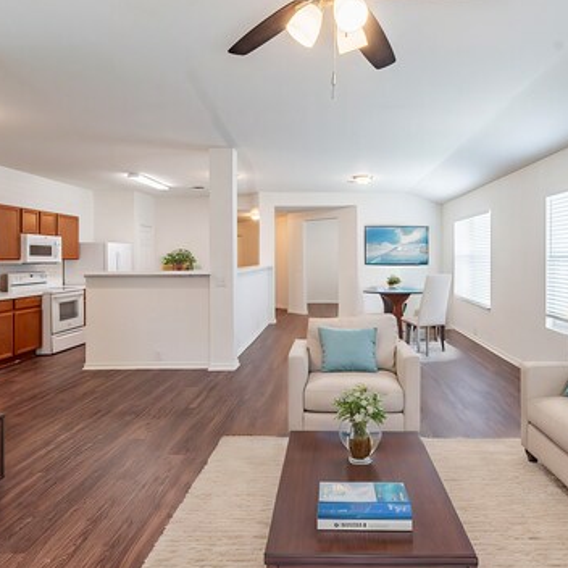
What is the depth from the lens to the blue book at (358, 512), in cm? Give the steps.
Opposite edges: (317, 510), (411, 510)
True size across the view ≈ 34.3 cm
Size in pixels = 411 - 317 = 94 px
Focal length ≈ 480 px
Depth = focal length * true size / size in pixels = 480 * 34.3 / 94 = 175.1 cm
